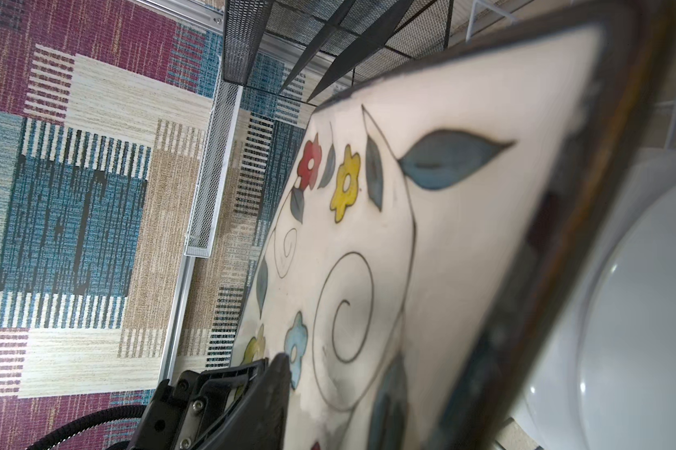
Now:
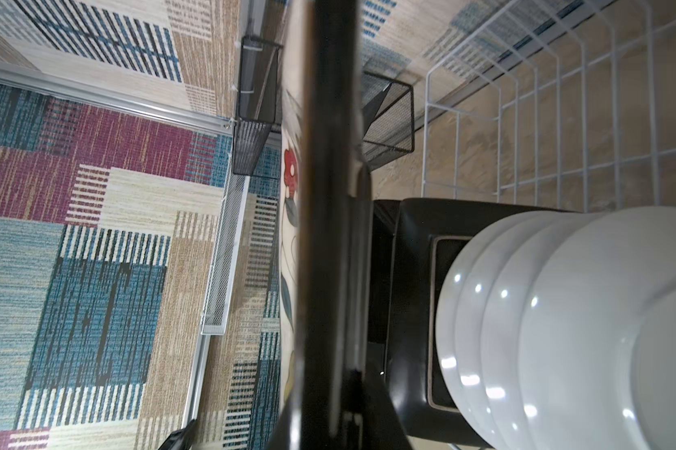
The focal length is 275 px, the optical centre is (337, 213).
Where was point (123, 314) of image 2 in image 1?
[100, 226]
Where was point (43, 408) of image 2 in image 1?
[19, 310]
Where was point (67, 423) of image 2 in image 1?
[46, 326]
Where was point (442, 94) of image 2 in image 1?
[487, 4]
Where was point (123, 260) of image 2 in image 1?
[97, 167]
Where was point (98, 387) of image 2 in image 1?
[76, 295]
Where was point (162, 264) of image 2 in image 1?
[142, 177]
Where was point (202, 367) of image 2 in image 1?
[186, 287]
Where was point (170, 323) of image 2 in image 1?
[152, 241]
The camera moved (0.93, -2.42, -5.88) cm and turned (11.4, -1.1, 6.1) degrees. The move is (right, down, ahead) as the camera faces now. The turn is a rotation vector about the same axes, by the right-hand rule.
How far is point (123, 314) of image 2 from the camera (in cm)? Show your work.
Same point in image 1: (100, 226)
Lens distortion: small
Without the rotation = (100, 226) rotated by (-11.4, 1.1, -6.1) degrees = (106, 307)
Disparity in x = 106 - 123 = -17 px
Pixels from centre = 106 - 337 = -231 px
Depth = (focal length * move right - pixels from centre * move ahead) / disparity = (275 * 0.93 - (-231) * (-5.88)) / (-17) = (255.75 - 1358.28) / (-17) = -1102.53 / (-17) = 64.9 cm
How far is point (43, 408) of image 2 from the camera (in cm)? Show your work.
Same point in image 1: (19, 310)
Lens distortion: small, but non-square pixels can throw off triangulation
Depth by eye ~ 57.1 cm
